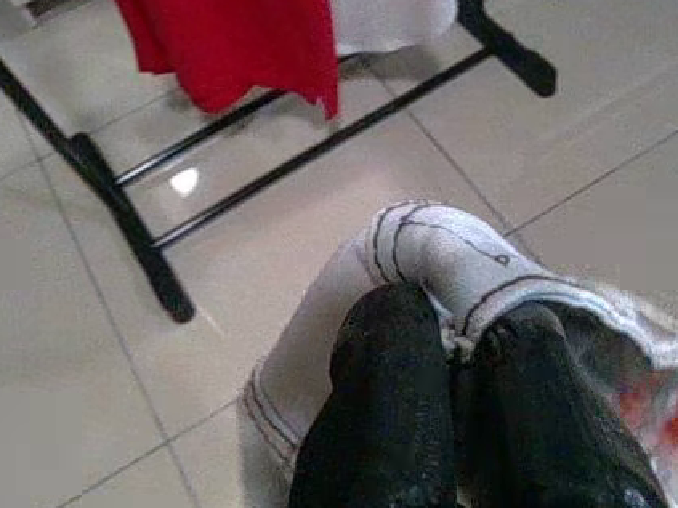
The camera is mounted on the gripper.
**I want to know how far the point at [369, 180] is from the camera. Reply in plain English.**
Close to 96.9 cm.

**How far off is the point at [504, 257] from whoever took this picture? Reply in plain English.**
About 9.3 cm.

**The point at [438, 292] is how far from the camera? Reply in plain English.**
About 9.1 cm from the camera.

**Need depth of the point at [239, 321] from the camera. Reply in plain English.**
The depth is 90.3 cm.

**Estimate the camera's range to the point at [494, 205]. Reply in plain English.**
The camera is 91.9 cm from the point at [494, 205].

